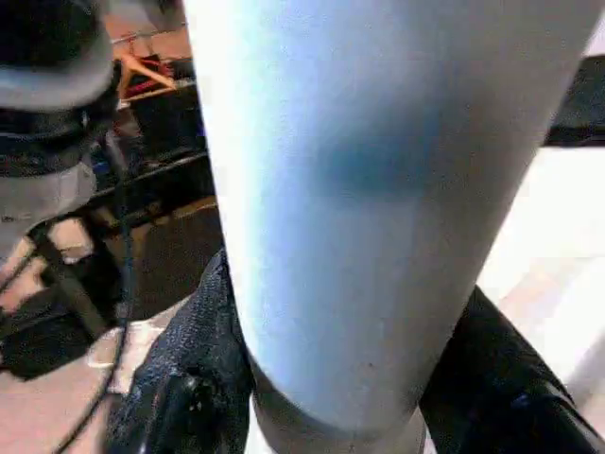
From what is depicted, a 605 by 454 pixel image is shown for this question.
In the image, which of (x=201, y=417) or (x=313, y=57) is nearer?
(x=313, y=57)

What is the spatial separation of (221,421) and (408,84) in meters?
0.061

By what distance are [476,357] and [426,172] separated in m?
0.046

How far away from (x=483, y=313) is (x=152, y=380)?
64 mm

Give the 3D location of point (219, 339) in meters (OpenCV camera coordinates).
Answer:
(-0.016, 0.021, 0.070)

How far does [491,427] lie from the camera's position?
0.208 feet

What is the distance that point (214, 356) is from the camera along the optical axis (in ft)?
0.218

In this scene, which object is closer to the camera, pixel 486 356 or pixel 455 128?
pixel 455 128

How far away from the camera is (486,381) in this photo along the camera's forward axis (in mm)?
66

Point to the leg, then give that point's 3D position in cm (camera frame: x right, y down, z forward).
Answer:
(378, 189), at (0.8, -0.4, 4.1)

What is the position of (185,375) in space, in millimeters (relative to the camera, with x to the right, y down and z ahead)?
(-19, 24, 61)

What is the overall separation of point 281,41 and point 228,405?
2.35 inches

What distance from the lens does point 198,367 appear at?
0.063 m

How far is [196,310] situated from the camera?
7.5cm

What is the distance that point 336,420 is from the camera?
0.229 feet

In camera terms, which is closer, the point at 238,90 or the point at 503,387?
the point at 238,90

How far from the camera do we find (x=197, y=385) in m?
0.060

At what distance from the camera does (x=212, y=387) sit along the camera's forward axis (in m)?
0.063
